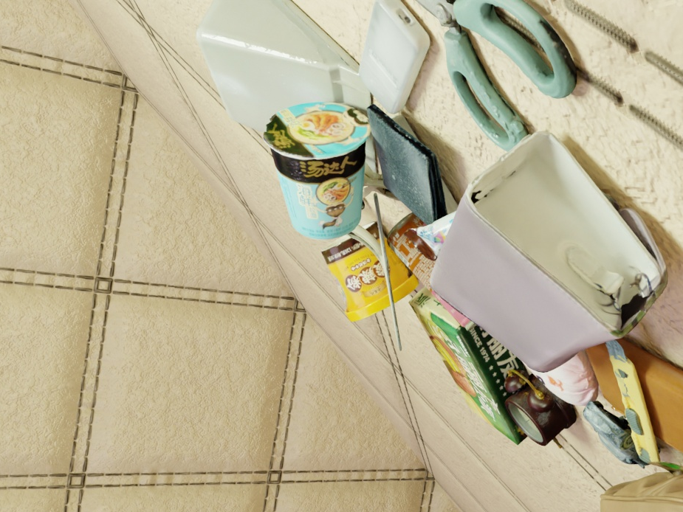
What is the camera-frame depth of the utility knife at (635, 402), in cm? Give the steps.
Edge pixels: (616, 340), (650, 463)
Real span across the line of sight ≈ 11.2 cm
Span in the image = √((650 - 616)² + (463 - 340)²) = 128 px
Focal length ≈ 680 px
Distance = focal length × real span / span in the image = 680 × 11.2 / 128 = 59.5 cm
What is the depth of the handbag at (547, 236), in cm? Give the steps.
Edge pixels: (469, 184), (629, 332)
Real span across the line of sight ≈ 17.1 cm
Span in the image = √((629 - 469)² + (332 - 184)²) = 218 px
Distance = focal length × real span / span in the image = 680 × 17.1 / 218 = 53.3 cm
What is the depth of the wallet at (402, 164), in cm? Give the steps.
Edge pixels: (369, 106), (446, 214)
Real span across the line of sight ≈ 13.3 cm
Span in the image = √((446 - 369)² + (214 - 106)²) = 133 px
Distance = focal length × real span / span in the image = 680 × 13.3 / 133 = 68.0 cm
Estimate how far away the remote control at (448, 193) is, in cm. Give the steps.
Edge pixels: (395, 113), (454, 210)
Real span across the line of sight ≈ 11.9 cm
Span in the image = √((454 - 395)² + (210 - 113)²) = 114 px
Distance = focal length × real span / span in the image = 680 × 11.9 / 114 = 71.0 cm
